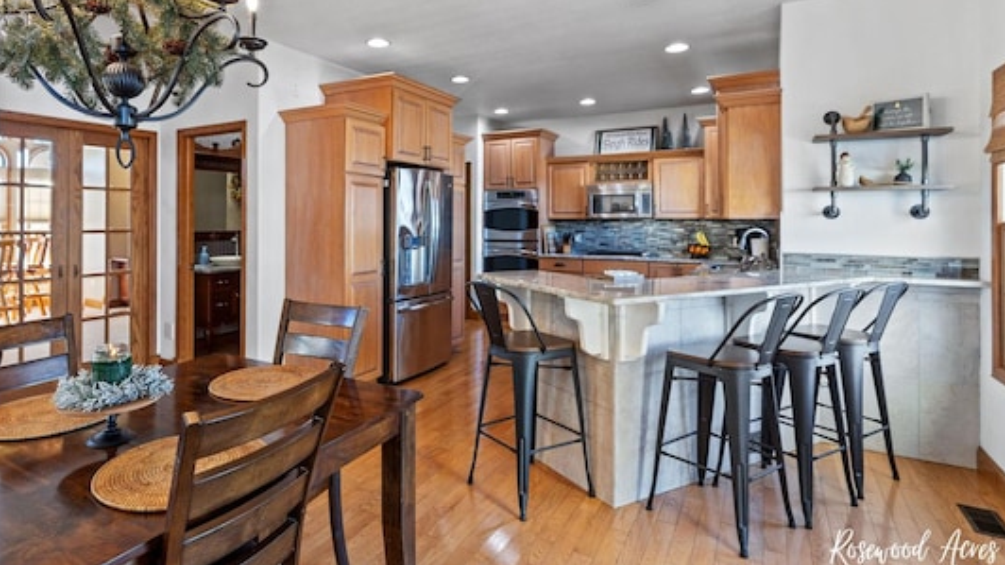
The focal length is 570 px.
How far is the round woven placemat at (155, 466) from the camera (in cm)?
122.1
